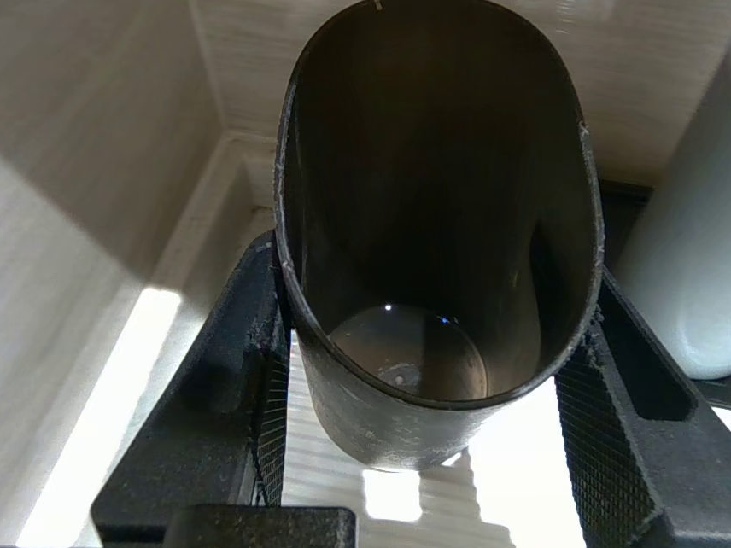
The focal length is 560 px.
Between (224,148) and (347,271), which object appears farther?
(224,148)

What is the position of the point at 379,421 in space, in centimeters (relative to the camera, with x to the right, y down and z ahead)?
(0.2, 2.2, 8.3)

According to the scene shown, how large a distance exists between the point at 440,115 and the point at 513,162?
17 millimetres

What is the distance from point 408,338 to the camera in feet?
0.493

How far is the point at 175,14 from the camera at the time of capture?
237 mm

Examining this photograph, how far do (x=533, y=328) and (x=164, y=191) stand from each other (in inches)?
7.94

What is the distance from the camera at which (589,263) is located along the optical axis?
0.252ft

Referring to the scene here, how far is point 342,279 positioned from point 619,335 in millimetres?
76

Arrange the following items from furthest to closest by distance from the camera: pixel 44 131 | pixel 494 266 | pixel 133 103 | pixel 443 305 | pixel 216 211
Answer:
pixel 216 211
pixel 133 103
pixel 44 131
pixel 443 305
pixel 494 266

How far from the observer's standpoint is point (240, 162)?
0.997 ft

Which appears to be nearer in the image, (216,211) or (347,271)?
(347,271)

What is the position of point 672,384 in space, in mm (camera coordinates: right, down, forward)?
(38, 14, 69)

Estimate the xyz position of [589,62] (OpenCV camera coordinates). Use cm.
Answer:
(9.6, -9.0, 23.5)

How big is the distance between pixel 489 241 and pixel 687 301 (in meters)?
0.107

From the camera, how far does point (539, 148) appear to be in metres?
0.095

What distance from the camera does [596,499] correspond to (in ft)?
0.229

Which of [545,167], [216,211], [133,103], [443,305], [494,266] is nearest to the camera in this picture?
[545,167]

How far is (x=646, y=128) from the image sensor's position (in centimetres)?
25.8

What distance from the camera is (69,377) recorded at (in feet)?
0.677

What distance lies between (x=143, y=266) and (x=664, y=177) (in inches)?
8.24

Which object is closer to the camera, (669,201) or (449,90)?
(449,90)

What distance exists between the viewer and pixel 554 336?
84mm

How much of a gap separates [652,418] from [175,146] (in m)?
0.238
